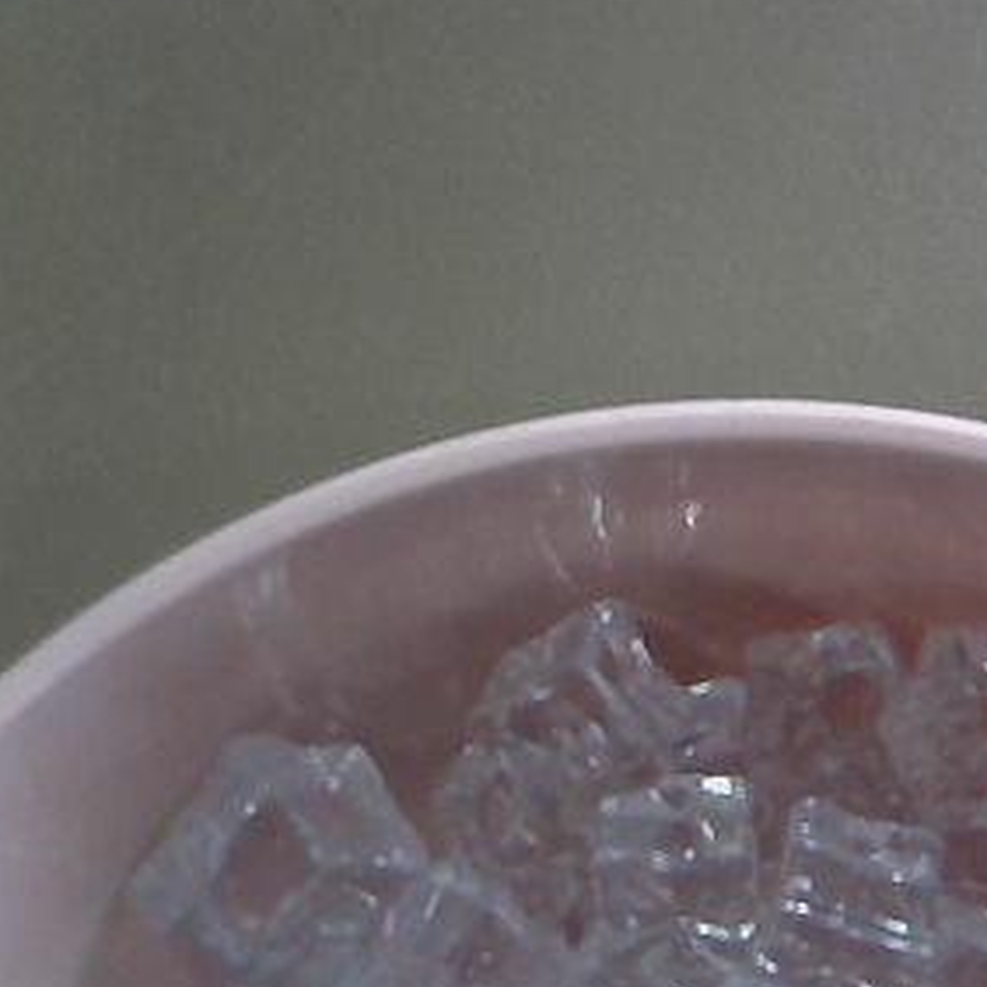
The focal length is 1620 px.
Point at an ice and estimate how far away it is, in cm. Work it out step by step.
Position in the image: (278, 869)
Edges: (207, 969), (363, 754)
Size in pixels = √((363 - 207)² + (969 - 754)²) = 266 px
Real size ≈ 3.1 cm
Depth = focal length · real size / size in pixels = 1620 · 3.1 / 266 = 18.9 cm
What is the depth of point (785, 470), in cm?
14.9
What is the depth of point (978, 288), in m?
0.24
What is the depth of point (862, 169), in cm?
24.5
